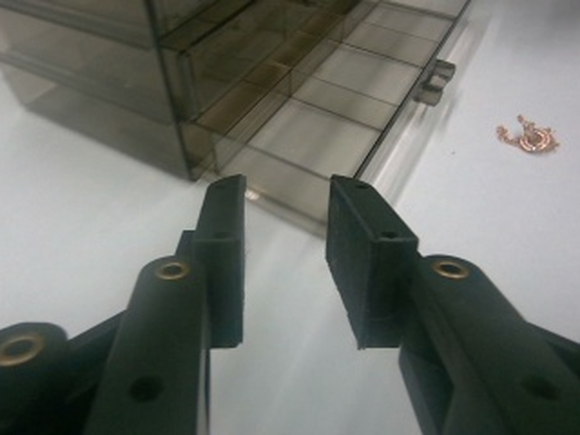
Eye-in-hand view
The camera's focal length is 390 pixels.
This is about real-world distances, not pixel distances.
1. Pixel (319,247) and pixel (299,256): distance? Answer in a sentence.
Taking depth into account, pixel (319,247) and pixel (299,256) are 1 centimetre apart.
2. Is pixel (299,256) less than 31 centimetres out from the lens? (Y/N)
Y
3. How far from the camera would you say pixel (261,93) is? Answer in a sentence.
From the look of it, pixel (261,93) is 22 centimetres from the camera.
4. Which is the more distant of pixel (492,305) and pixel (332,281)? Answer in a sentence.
Checking pixel (492,305) against pixel (332,281), the farther from the camera turns out to be pixel (332,281).
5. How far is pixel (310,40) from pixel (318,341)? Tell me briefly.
The 3D distance between pixel (310,40) and pixel (318,341) comes to 19 centimetres.
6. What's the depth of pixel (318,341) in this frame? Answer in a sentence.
Seen from the camera, pixel (318,341) lies at a depth of 14 centimetres.
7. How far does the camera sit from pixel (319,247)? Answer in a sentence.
From the look of it, pixel (319,247) is 17 centimetres from the camera.
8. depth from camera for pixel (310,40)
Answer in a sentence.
The estimated depth of pixel (310,40) from the camera is 25 centimetres.
